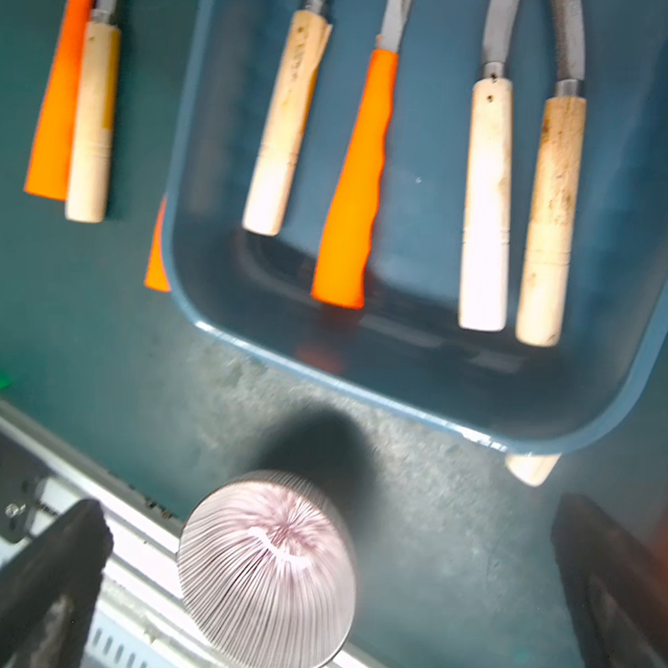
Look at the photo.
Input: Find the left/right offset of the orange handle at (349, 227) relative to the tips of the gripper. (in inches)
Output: 0.7 inches to the right.
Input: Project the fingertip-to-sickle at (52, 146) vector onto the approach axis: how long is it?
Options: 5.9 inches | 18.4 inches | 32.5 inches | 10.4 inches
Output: 10.4 inches
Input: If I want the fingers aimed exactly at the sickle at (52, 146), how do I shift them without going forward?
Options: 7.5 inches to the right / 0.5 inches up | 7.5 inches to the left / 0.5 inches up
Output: 7.5 inches to the left / 0.5 inches up
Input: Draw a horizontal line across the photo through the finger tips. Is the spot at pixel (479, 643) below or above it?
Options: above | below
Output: below
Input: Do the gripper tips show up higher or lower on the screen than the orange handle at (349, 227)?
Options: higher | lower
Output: lower
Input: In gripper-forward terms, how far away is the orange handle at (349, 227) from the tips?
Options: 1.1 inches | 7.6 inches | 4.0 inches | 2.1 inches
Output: 7.6 inches
